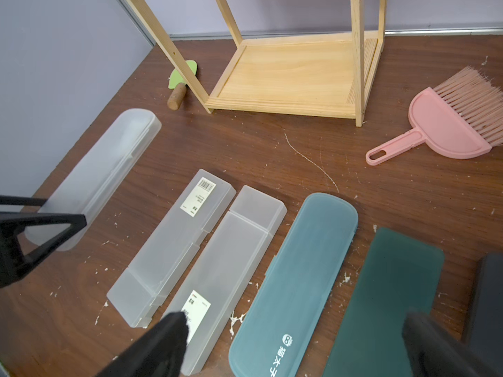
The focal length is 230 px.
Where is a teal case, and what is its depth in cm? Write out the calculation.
Position in the image: (269, 345)
Edges: (263, 282), (322, 308)
Span in the image = √((322 − 263)² + (308 − 282)²) = 64 px
Physical span ≈ 7.6 cm
Distance = focal length × physical span / span in the image = 230 × 7.6 / 64 = 27.3 cm
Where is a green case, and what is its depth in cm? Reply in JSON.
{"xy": [367, 371], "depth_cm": 21.9}
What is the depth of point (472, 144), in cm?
30.1
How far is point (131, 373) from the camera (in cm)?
6.7
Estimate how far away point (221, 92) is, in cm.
47.1
